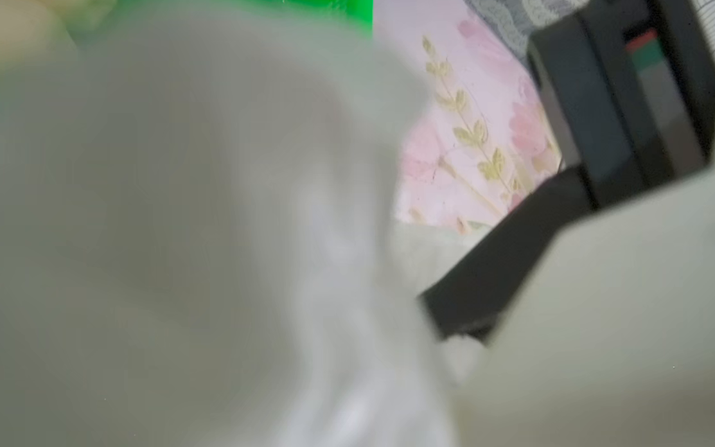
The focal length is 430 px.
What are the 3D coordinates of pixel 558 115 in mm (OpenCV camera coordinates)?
(40, -20, 80)

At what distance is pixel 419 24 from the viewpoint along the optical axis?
542 mm

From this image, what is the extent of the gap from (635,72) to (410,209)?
38.1cm

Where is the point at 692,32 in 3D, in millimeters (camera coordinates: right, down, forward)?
(60, -33, 69)

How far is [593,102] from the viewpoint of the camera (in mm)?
74

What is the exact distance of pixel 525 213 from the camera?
8.2 centimetres

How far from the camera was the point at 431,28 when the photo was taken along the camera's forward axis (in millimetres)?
548

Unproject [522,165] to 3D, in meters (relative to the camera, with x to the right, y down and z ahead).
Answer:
(0.221, -0.073, 0.551)

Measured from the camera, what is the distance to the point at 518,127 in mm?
569

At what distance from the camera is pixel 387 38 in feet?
1.671

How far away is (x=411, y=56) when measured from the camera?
0.518 meters

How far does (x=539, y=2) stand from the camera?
605 millimetres

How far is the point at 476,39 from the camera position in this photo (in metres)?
0.584
